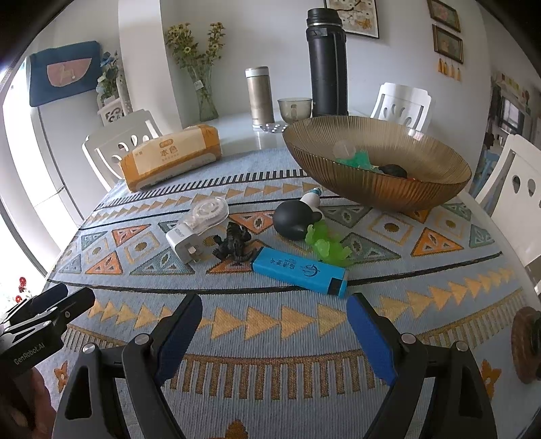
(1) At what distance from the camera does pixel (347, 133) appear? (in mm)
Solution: 322 mm, roughly.
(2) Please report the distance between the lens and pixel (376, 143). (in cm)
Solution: 31.5 cm, roughly.
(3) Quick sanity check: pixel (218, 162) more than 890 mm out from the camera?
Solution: No
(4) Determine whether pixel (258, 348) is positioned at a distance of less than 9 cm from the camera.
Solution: No
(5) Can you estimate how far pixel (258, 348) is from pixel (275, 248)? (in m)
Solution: Best guess: 0.096 m.
